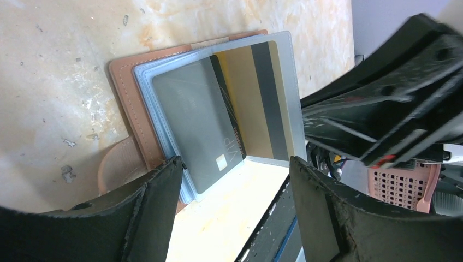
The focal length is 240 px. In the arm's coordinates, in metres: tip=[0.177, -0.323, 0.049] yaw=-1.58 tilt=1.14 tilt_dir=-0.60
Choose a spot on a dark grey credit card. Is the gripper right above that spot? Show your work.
Dark grey credit card: pixel (194, 123)
Where the gripper would land: (205, 158)
Gap right in the image: about -0.010 m
Gap up in the image: about 0.025 m
Image right, in the arm's axes = (cos(yaw), sin(yaw)) = (cos(-1.58), sin(-1.58)) = (-0.009, -1.000)
Image up, in the arm's axes = (-sin(yaw), cos(yaw)) = (1.000, -0.009)
Move = gap right * image right + gap up * image up = -0.010 * (-0.009, -1.000) + 0.025 * (1.000, -0.009) = (0.025, 0.010) m
Goal = tip + move = (0.177, -0.323) + (0.025, 0.010) = (0.202, -0.313) m
Length of the move = sqrt(0.025^2 + 0.010^2) = 0.027 m
Lined up (within 0.02 m)? 0.027 >= 0.02, so no
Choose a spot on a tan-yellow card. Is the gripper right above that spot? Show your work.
Tan-yellow card: pixel (241, 93)
Where the gripper would land: (205, 158)
Gap right in the image: about 0.022 m
Gap up in the image: about 0.047 m
Image right, in the arm's axes = (cos(yaw), sin(yaw)) = (cos(-1.58), sin(-1.58)) = (-0.009, -1.000)
Image up, in the arm's axes = (-sin(yaw), cos(yaw)) = (1.000, -0.009)
Move = gap right * image right + gap up * image up = 0.022 * (-0.009, -1.000) + 0.047 * (1.000, -0.009) = (0.047, -0.022) m
Goal = tip + move = (0.177, -0.323) + (0.047, -0.022) = (0.224, -0.345) m
Length of the move = sqrt(0.047^2 + (-0.022)^2) = 0.052 m
Lined up (within 0.02 m)? 0.052 >= 0.02, so no
